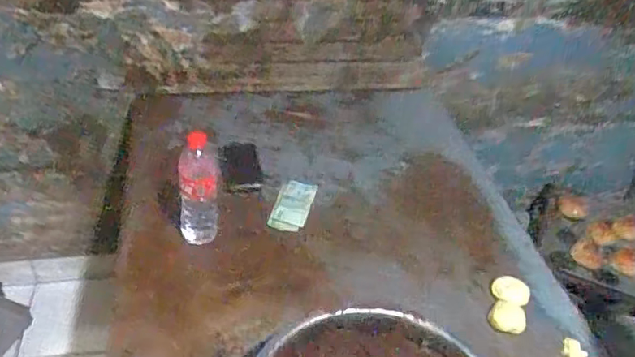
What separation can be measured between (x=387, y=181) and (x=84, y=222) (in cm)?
100.1

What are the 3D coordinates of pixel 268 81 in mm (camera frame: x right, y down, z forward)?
(-135, -267, 1483)

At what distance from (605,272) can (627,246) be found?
0.427 ft

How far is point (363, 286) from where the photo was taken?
3.452 ft

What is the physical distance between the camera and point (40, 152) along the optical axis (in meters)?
1.53

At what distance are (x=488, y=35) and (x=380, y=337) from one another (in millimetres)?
1150

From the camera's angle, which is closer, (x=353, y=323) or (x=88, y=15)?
(x=353, y=323)

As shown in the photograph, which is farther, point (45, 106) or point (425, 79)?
point (425, 79)

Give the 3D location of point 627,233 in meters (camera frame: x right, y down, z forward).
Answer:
(1.065, 0.188, 1.850)

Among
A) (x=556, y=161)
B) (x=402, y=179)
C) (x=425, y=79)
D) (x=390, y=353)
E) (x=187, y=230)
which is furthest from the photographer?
(x=556, y=161)

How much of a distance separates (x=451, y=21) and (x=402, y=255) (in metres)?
0.78

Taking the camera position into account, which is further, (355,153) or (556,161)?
(556,161)

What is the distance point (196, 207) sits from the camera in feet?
3.42

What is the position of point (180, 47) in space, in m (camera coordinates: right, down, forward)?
(-0.358, -0.344, 1.410)

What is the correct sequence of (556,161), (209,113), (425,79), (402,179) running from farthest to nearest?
(556,161) → (425,79) → (209,113) → (402,179)

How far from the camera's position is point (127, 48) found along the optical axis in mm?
1401

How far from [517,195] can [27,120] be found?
175.6 cm

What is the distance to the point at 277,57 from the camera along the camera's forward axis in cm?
146.9

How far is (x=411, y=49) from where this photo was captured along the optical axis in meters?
1.61

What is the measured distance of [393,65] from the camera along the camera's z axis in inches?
64.25

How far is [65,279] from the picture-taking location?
1.71 meters

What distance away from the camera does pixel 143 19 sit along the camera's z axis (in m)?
1.36

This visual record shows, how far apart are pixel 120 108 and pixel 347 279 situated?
32.97 inches
